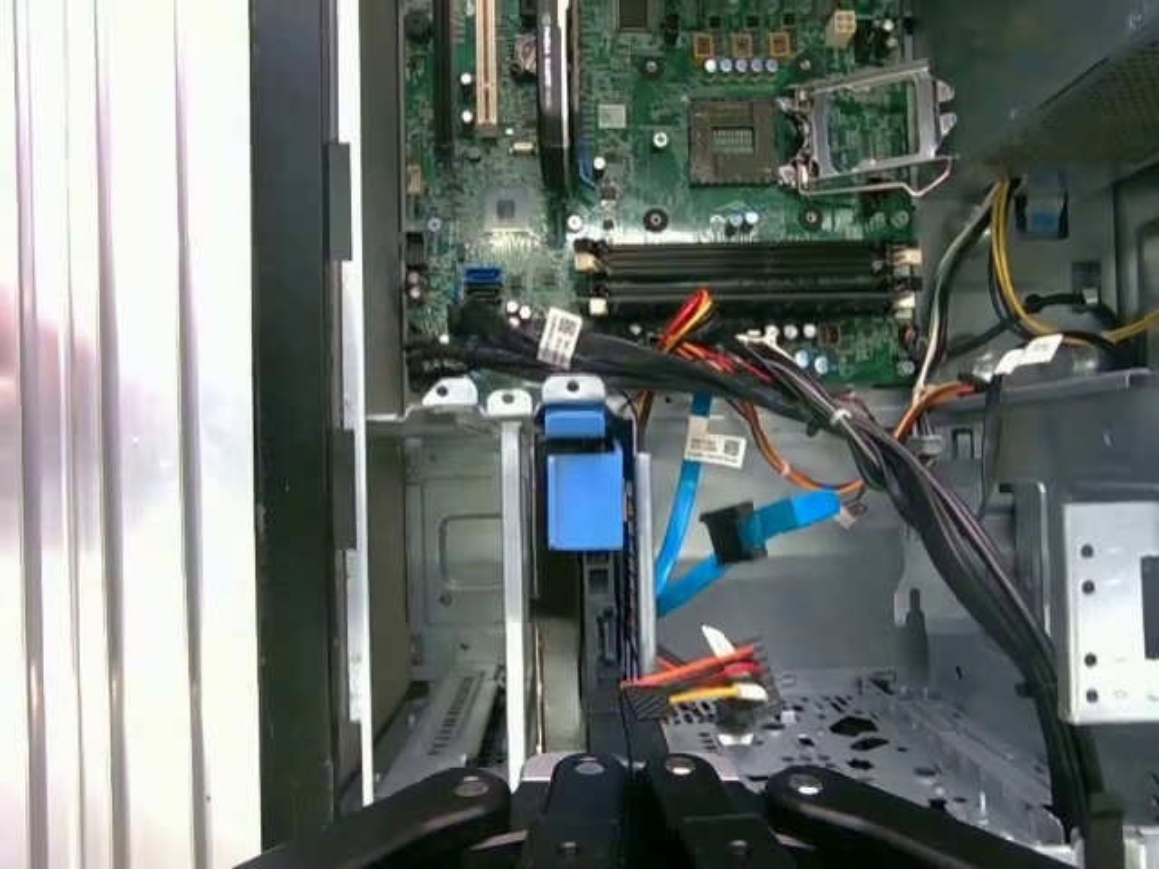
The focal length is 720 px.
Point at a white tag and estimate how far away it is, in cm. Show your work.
Pixel: (562, 330)
Opposite edges: (553, 364), (566, 311)
Apparent size = √((566 - 553)² + (364 - 311)²) = 55 px
Real size ≈ 2.1 cm
Depth = focal length × real size / apparent size = 720 × 2.1 / 55 = 27.5 cm
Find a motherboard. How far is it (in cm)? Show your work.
Pixel: (618, 154)
Opposite edges: (406, 192), (913, 192)
Apparent size = 913 - 406 = 507 px
Real size ≈ 24.1 cm
Depth = focal length × real size / apparent size = 720 × 24.1 / 507 = 34.2 cm
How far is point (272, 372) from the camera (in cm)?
18.2
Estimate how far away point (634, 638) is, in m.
0.209
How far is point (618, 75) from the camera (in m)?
0.345
